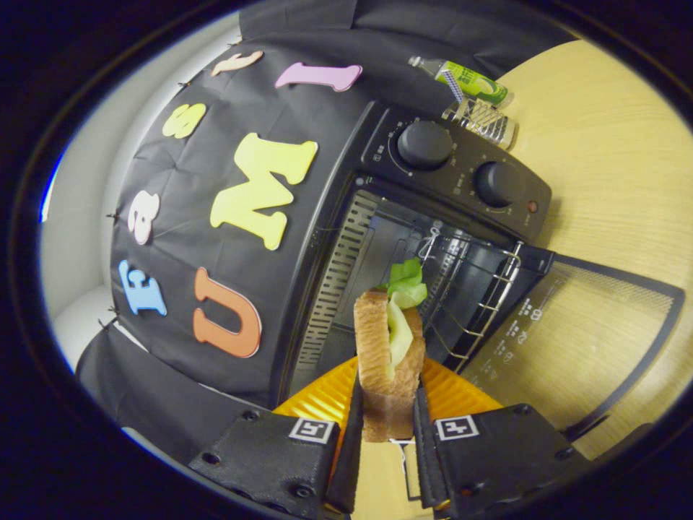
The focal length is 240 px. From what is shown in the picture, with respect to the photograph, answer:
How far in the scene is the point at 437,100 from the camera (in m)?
0.522

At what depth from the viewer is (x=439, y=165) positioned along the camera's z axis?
12.4cm

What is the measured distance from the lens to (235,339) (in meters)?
0.715

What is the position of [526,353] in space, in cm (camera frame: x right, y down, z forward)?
(13.5, 8.3, 12.9)

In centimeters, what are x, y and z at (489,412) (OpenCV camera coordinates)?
(4.7, 6.1, 5.4)

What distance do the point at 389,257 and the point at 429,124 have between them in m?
0.257

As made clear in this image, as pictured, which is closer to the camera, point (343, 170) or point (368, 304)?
point (368, 304)

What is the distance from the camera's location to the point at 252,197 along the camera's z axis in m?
0.655

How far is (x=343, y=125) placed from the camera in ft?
1.866

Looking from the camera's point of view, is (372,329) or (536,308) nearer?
(372,329)

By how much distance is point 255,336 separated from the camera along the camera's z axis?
701 millimetres

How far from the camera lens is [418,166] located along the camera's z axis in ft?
0.414

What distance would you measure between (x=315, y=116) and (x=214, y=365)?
3.469ft

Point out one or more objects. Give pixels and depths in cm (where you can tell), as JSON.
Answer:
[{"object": "black toaster oven", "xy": [424, 239]}, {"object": "orange ribbed plate", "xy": [450, 394], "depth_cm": 8.0}, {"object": "toasted lettuce sandwich", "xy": [388, 360], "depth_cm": 10.1}]

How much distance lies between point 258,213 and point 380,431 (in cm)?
67.8

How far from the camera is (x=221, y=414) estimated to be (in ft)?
2.071

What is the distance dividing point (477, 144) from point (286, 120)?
0.700 meters

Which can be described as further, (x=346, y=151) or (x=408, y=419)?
(x=346, y=151)
